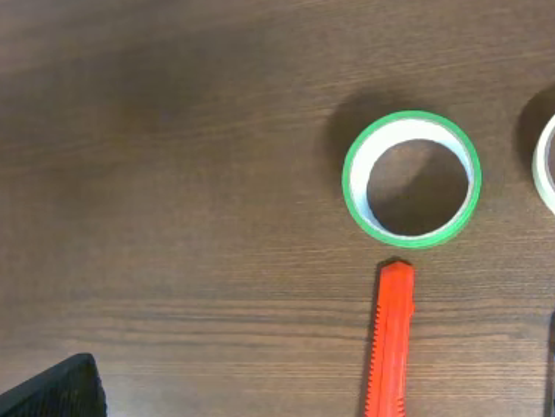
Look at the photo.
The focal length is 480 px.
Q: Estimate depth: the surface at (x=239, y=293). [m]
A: 0.393 meters
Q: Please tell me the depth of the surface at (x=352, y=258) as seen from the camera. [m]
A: 0.361 meters
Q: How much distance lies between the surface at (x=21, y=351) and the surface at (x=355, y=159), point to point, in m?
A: 0.363 meters
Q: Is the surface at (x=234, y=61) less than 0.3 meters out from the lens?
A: no
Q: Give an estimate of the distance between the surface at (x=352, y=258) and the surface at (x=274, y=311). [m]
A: 0.076 meters
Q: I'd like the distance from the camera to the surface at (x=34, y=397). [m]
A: 0.079 meters
